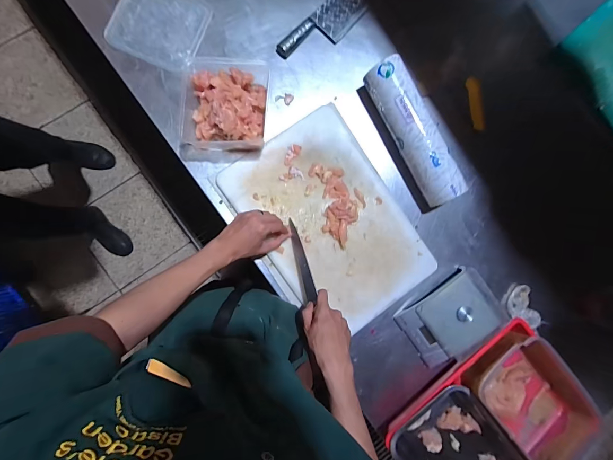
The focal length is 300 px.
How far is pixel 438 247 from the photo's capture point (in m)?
0.688

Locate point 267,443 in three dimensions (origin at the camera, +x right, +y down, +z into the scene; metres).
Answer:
(-0.034, 0.184, 0.257)

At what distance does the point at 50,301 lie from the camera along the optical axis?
1345 mm

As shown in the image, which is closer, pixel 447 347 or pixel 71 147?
pixel 447 347

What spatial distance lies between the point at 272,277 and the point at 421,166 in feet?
1.275

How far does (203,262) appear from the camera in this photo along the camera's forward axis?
1.654 ft

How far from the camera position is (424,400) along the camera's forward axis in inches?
25.00

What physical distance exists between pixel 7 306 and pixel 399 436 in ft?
4.538

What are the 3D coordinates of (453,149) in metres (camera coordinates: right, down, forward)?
(0.338, -0.186, 0.686)

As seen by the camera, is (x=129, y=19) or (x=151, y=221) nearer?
(x=129, y=19)

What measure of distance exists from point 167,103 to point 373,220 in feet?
1.669

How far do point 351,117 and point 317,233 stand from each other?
0.275 metres

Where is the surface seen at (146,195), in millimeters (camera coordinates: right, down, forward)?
(-757, -164, 1409)

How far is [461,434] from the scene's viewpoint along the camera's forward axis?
2.096 feet

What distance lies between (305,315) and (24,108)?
1691 mm

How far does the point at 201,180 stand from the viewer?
632 mm

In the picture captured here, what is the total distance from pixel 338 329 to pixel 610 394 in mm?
763

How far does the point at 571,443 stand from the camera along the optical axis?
0.641 meters

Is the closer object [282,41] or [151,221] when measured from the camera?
[282,41]

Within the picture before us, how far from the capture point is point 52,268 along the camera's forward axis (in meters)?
1.317

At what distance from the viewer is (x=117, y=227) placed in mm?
1386
